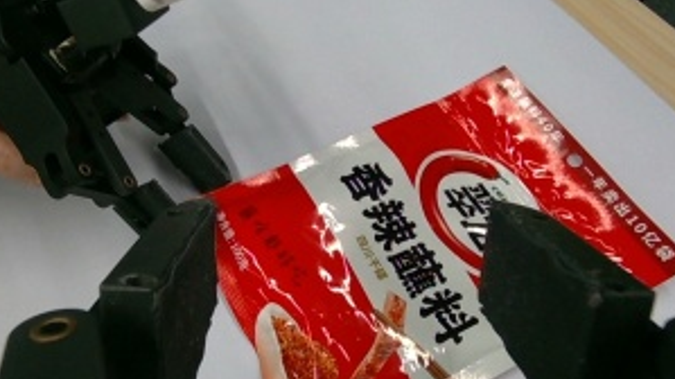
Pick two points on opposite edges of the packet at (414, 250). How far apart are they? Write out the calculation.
Real size ≈ 22.1 cm
Edge pixels: (254, 342), (588, 153)
Apparent size = √((588 − 254)² + (342 − 153)²) = 384 px
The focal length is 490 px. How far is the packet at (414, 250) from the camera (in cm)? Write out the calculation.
Depth = focal length × real size / apparent size = 490 × 22.1 / 384 = 28.2 cm
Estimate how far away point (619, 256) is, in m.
0.262
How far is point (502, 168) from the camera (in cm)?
29.3
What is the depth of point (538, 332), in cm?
8.1
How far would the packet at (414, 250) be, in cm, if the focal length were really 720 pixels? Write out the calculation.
Depth = focal length × real size / apparent size = 720 × 22.1 / 384 = 41.4 cm
